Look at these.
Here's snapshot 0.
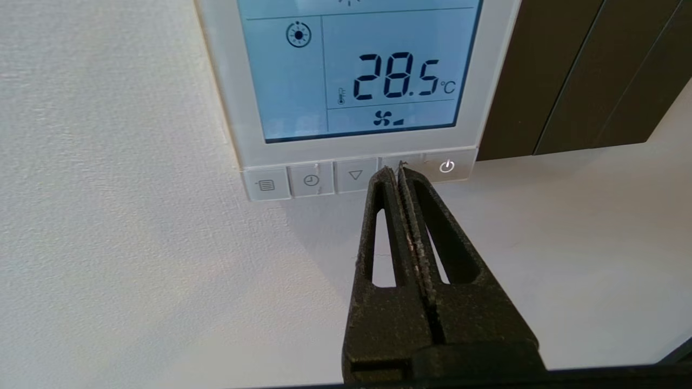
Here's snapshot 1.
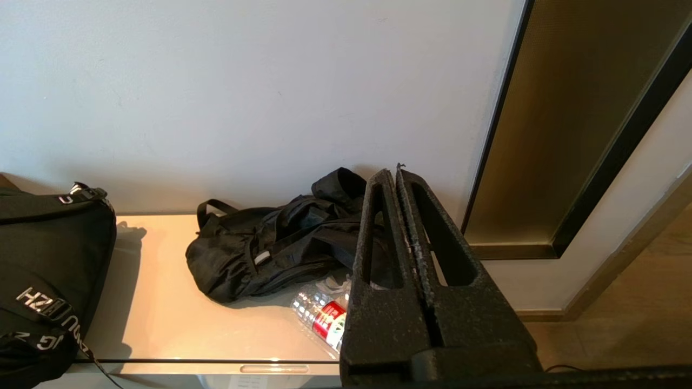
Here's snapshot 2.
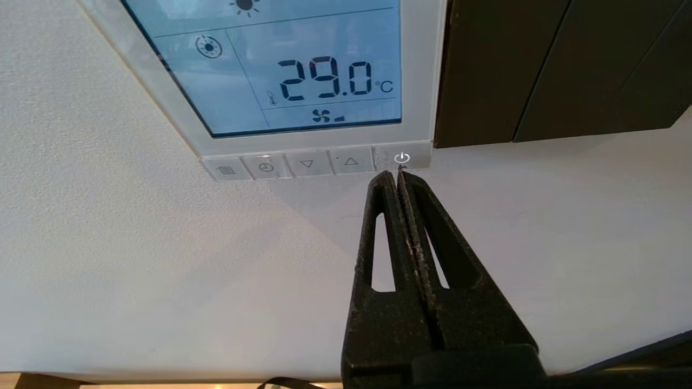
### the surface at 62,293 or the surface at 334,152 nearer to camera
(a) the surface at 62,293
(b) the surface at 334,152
(b) the surface at 334,152

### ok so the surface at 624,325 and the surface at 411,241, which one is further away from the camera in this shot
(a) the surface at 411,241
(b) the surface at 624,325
(b) the surface at 624,325

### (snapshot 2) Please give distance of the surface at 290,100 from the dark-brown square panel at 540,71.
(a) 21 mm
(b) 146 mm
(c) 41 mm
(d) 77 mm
(d) 77 mm

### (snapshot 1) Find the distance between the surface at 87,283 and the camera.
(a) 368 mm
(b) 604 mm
(b) 604 mm

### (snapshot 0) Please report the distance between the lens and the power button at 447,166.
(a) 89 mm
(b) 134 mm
(b) 134 mm

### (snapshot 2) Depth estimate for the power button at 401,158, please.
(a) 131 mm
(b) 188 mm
(a) 131 mm

